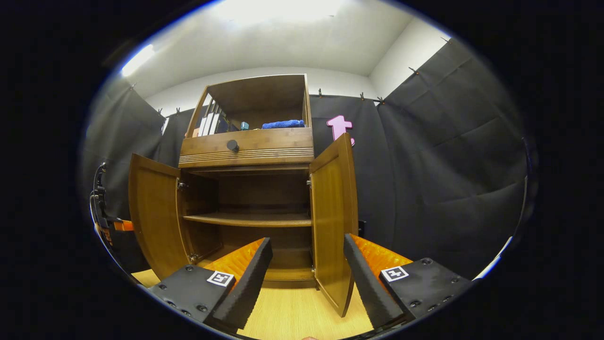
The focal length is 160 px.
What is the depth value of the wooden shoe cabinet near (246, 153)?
52.2 cm

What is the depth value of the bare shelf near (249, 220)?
55.8 cm

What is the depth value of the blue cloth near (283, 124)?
59.0 cm

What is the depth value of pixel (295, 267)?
61.9 cm

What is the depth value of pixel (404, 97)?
88.8 cm

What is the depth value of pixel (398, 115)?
98.7 cm

